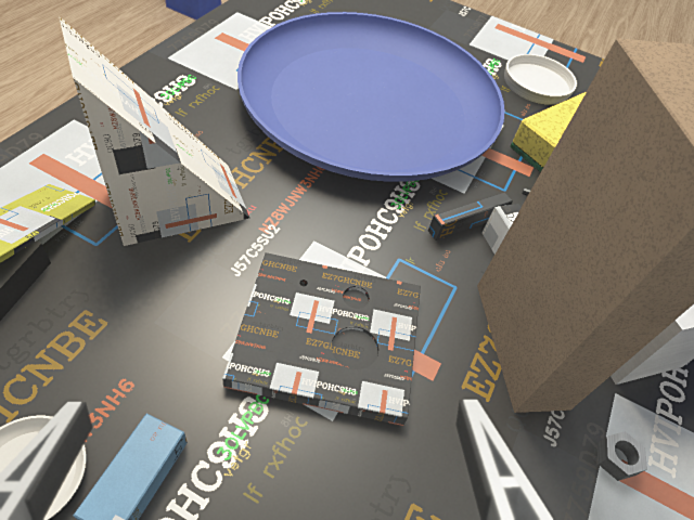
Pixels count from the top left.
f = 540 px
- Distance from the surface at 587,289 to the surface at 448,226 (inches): 6.8 in
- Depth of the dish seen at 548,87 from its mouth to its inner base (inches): 0.4 in
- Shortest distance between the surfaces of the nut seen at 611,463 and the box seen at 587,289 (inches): 1.0 in
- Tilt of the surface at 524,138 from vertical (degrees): 0°
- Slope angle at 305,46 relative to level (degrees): 24°
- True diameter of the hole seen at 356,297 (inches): 0.8 in
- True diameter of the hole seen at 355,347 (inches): 1.3 in
